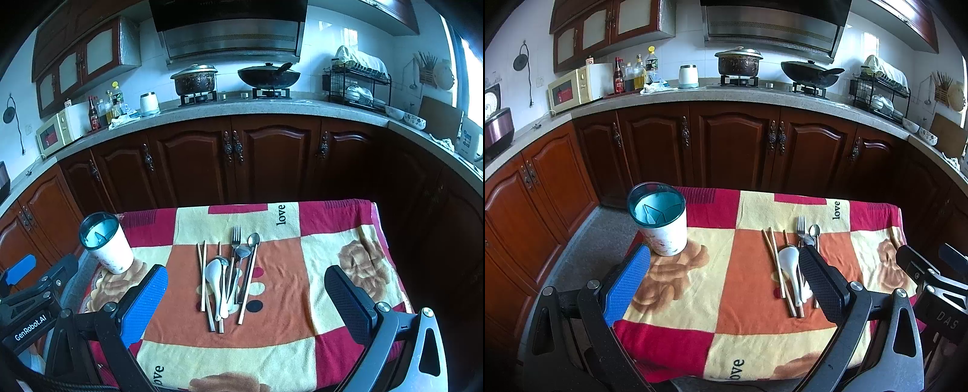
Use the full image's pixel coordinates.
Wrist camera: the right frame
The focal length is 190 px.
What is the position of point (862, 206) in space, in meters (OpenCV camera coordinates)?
(0.436, 0.032, 0.467)

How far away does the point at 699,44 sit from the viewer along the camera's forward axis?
964 mm

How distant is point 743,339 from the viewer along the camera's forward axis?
0.850ft

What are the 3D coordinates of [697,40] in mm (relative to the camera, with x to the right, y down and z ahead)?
(-185, -1092, 944)

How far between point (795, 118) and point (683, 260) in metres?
0.708

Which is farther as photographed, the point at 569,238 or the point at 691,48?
the point at 691,48

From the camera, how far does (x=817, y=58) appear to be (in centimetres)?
90.3

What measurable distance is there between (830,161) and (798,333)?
80.6 cm

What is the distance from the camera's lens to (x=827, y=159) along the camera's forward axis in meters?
0.812

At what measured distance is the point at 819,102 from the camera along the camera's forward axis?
2.094 ft

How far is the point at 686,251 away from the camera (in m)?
0.421

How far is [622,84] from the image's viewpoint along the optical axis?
924mm

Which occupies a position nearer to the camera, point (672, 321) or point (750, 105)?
point (672, 321)

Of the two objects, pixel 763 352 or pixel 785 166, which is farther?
pixel 785 166

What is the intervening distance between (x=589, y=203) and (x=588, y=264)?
46.2 cm

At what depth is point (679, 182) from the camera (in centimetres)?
101.5

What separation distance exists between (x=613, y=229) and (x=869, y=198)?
5.541ft
